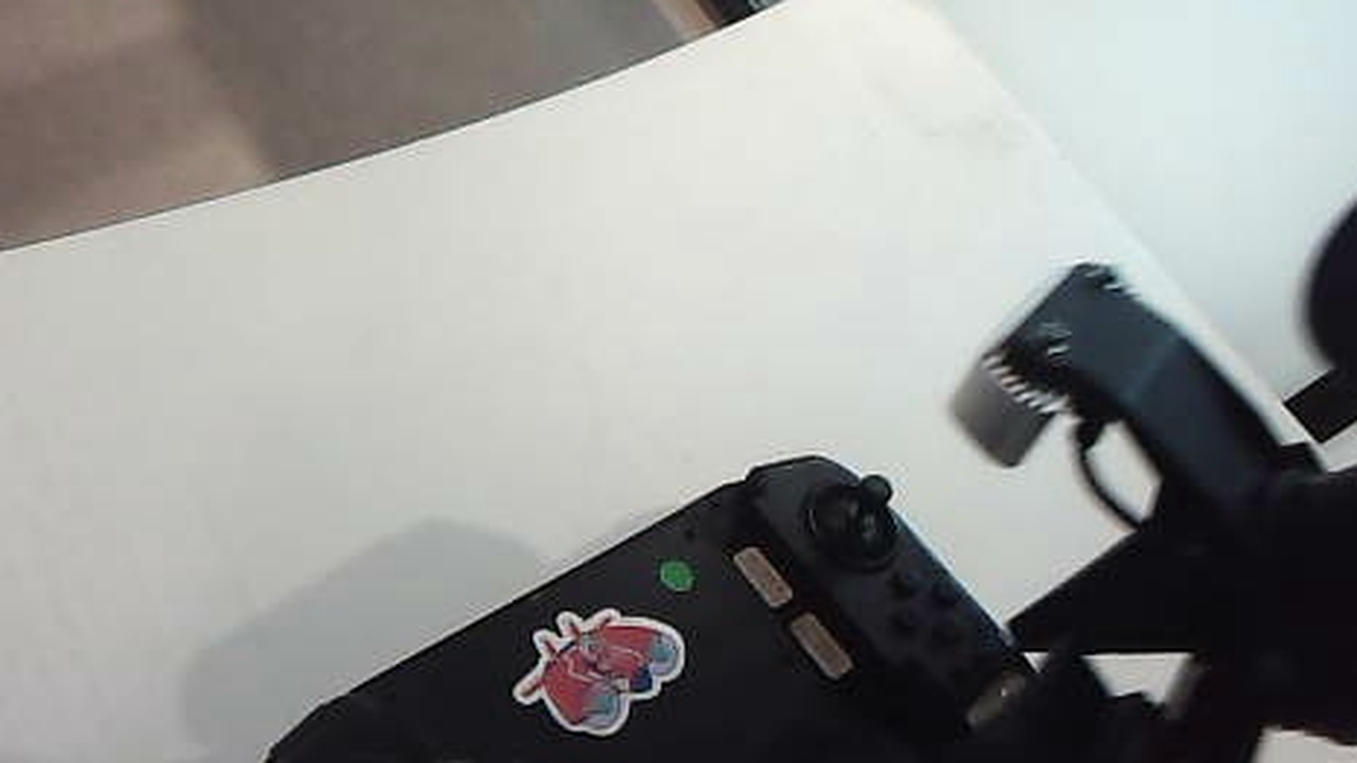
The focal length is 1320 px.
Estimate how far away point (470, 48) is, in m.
1.556
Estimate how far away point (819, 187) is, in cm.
54.6
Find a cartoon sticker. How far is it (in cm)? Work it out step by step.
Position in the image: (604, 662)
Edges: (538, 648), (658, 692)
Apparent size = √((658 − 538)² + (692 − 648)²) = 128 px
True size ≈ 3.5 cm
Depth = focal length × true size ÷ apparent size = 1320 × 3.5 ÷ 128 = 36.1 cm
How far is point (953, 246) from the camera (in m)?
0.556
